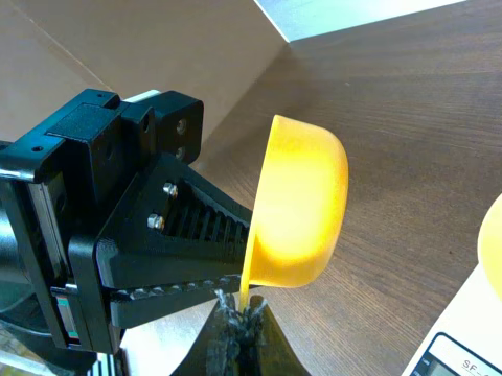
1. Under 2 centimeters from my fingertips to the scoop seen at column 303, row 184?
no
2. distance left right from fingers to the white scale seen at column 480, row 344?
15.0 centimeters to the right
3. What is the up/down distance the TCP must travel in the tool frame to align with the white scale seen at column 480, row 344?
11.0 centimeters down
